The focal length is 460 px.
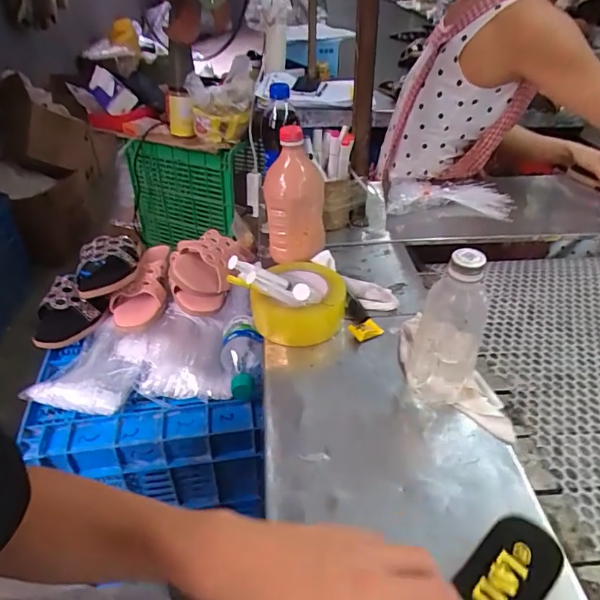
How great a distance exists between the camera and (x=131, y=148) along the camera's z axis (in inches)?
58.99

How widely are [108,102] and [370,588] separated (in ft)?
5.035

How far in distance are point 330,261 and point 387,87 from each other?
105.8 cm

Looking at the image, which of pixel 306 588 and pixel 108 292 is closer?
pixel 306 588

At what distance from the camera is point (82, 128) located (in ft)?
6.771

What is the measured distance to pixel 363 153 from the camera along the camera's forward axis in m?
0.750

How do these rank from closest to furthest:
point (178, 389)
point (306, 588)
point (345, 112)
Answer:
point (306, 588)
point (178, 389)
point (345, 112)

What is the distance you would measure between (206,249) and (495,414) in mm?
482

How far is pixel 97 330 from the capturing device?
2.383 ft

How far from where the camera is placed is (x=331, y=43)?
1.526m

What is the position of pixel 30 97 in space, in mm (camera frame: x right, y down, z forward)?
(-1137, -852, 1940)

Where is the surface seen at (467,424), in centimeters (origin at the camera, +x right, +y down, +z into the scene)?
(17.3, 12.9, 47.7)

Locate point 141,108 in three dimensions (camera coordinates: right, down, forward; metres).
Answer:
(-0.506, -0.613, 1.472)

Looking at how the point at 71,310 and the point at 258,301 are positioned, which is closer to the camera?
the point at 258,301

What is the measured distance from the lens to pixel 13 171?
5.942 ft

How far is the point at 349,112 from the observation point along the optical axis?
1.305 meters

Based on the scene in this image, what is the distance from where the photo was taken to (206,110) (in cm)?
131.6

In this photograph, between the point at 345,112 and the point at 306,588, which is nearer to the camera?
the point at 306,588

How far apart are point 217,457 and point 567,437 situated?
0.425 metres

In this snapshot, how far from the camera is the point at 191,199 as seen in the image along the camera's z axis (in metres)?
1.522

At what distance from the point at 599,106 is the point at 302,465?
1.165 m

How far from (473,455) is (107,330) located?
1.817ft

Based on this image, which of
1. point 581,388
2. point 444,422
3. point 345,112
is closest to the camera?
point 444,422
